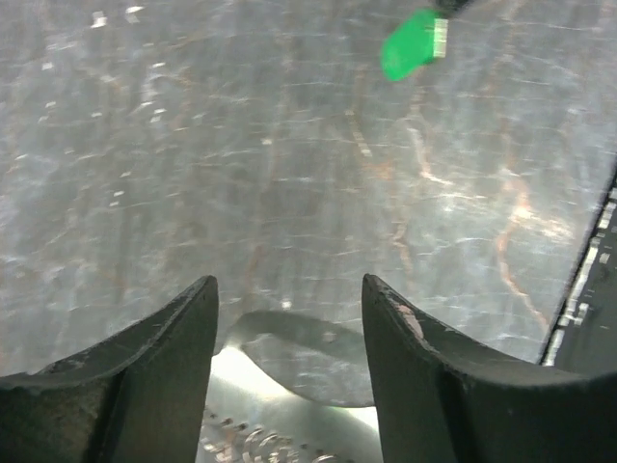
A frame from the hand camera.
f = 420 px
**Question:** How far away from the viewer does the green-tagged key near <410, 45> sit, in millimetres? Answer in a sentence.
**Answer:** Relative to the camera, the green-tagged key near <410, 45> sits at a depth of 197mm.

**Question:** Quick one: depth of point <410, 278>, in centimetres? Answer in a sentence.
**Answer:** Point <410, 278> has a depth from the camera of 26.6cm.

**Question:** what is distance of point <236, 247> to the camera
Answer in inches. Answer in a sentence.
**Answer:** From the lens, point <236, 247> is about 10.5in away.

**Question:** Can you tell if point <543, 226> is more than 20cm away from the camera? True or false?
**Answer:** true

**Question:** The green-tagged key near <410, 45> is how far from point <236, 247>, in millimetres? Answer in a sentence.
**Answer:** The actual distance between point <236, 247> and the green-tagged key near <410, 45> is close to 153mm.

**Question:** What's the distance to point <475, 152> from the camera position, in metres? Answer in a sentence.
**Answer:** Point <475, 152> sits 0.269m from the camera.

